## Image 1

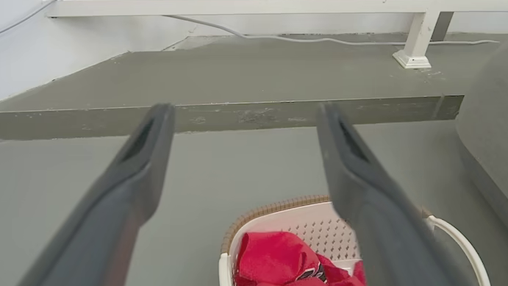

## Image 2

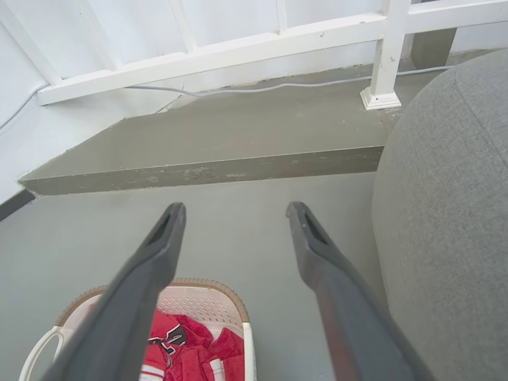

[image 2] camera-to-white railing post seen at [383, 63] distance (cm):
54
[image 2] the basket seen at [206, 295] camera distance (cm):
36
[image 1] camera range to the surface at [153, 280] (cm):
56
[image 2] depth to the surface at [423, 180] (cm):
23
